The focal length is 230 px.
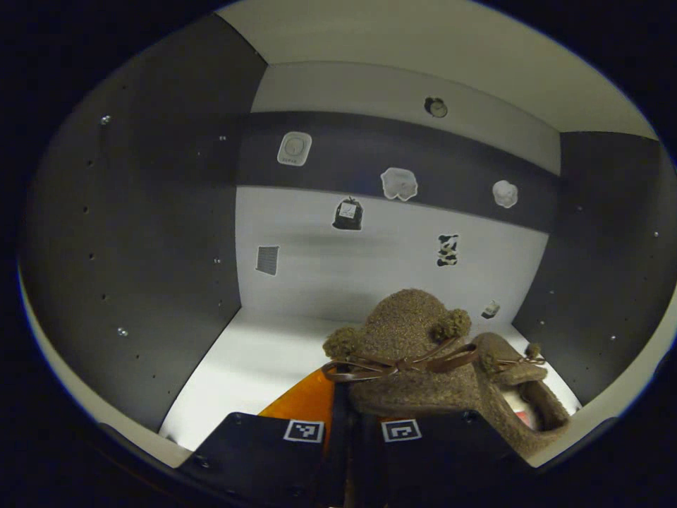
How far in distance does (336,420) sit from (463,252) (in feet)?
1.087

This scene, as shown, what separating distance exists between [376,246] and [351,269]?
0.184 feet

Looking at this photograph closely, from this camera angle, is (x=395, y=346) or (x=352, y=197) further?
(x=352, y=197)

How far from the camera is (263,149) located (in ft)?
0.880

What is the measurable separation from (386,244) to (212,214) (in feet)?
0.779

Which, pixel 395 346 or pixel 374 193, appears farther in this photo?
pixel 374 193

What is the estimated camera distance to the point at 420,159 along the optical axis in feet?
0.869

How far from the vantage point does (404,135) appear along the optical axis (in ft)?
0.826

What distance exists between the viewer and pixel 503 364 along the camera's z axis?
0.499 ft

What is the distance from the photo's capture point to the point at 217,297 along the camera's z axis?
26.9 cm

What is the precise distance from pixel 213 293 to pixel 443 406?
0.277 metres

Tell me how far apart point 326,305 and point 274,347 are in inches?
4.90

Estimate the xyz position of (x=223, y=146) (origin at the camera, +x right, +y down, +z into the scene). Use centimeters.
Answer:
(-13.0, -13.6, 20.2)

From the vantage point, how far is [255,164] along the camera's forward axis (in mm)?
278

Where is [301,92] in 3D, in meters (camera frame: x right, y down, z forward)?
(-0.055, -0.249, 0.228)

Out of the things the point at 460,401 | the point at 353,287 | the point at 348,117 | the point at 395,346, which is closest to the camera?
the point at 460,401

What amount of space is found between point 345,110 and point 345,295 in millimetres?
317

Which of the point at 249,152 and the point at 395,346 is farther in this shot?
the point at 249,152

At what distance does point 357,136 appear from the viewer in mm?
257

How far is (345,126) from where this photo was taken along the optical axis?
9.91 inches

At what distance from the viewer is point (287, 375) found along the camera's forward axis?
0.769 feet

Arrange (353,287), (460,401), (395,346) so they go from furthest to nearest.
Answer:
1. (353,287)
2. (395,346)
3. (460,401)

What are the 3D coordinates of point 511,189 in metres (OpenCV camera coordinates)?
(0.271, -0.119, 0.266)
